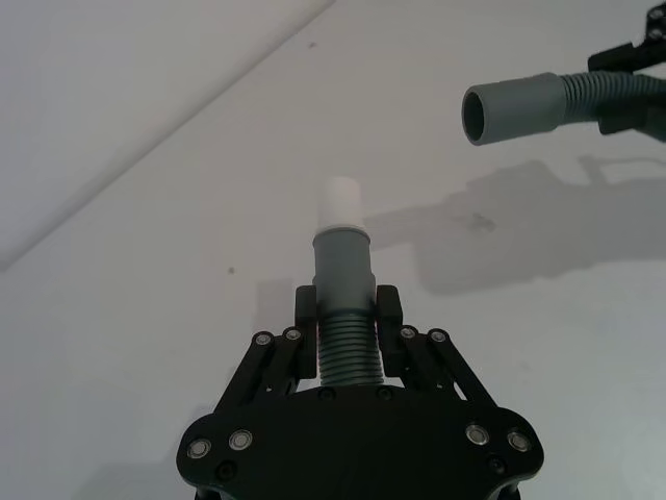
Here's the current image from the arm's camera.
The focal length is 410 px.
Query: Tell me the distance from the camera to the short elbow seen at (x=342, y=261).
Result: Approx. 164mm
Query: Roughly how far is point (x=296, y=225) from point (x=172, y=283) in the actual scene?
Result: Approx. 95mm
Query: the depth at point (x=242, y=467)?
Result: Approx. 94mm
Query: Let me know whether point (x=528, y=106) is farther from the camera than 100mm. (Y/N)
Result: Y
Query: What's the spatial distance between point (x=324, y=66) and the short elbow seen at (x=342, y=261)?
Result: Approx. 302mm
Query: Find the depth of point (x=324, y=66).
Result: Approx. 405mm
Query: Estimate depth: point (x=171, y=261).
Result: Approx. 288mm
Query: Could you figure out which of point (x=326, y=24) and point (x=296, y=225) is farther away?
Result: Point (x=326, y=24)
